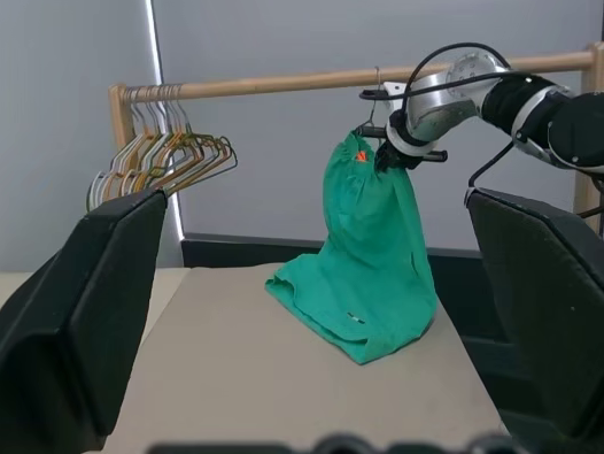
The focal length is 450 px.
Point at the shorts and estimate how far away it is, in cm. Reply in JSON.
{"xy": [371, 248], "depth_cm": 67.5}
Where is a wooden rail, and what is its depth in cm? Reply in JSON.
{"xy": [285, 84], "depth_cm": 74.6}
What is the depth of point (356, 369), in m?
0.488
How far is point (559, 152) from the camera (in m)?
0.387
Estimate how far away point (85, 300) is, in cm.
6.4
